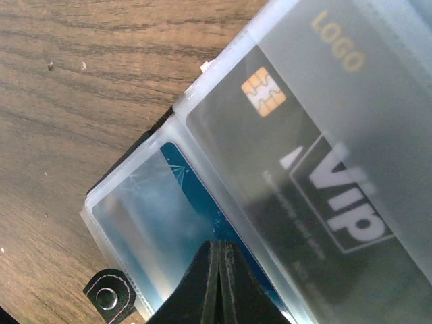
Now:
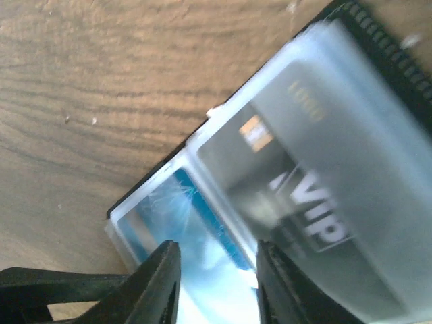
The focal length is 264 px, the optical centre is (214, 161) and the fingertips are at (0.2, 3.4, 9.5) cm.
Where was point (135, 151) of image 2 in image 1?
[135, 105]
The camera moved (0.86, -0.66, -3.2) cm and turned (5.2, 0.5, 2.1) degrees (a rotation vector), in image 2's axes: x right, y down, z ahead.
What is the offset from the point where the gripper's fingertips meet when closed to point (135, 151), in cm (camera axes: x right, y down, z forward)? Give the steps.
In image 1: (135, 105)
Lens distortion: small
Corrected for the turn = (135, 105) rotated by (-5.2, -0.5, -2.1) degrees = (132, 132)
Parallax in y = 132 - 151 = -19 px
Pixels from centre = 132 - 161 = -29 px
Depth = (focal length * move down - pixels from centre * move ahead) / parallax = (264 * (-0.66) - (-29) * (-3.2)) / (-19) = (-174.24 - 92.8) / (-19) = -267.04 / (-19) = 14.1 cm
Right of the camera = (x - centre x) * depth / focal length = (135 - 214) * 14.1 / 264 = -4.2 cm
Down from the camera = (y - centre y) * depth / focal length = (151 - 161) * 14.1 / 264 = -0.5 cm
From the fingertips = (right, down, depth) - fingertips = (-4.2, -0.5, 14.1) - (0.2, 3.4, 9.5) = (-4.4, -3.9, 4.6) cm
Between the fingers? no
